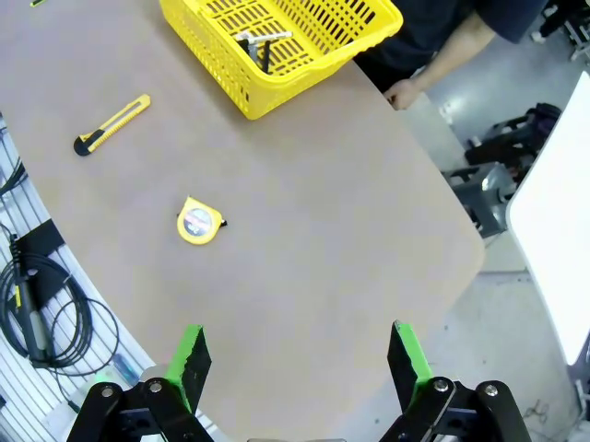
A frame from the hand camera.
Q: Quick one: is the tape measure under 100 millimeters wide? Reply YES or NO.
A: YES.
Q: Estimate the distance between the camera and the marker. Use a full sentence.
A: The camera's distance to the marker comes out to 508 millimeters.
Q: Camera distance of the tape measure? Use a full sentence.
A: The picture puts the tape measure at a depth of 457 millimeters.
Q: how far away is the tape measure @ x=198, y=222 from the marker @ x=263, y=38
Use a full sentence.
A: Measured point to point, the marker and the tape measure are 332 millimeters apart.
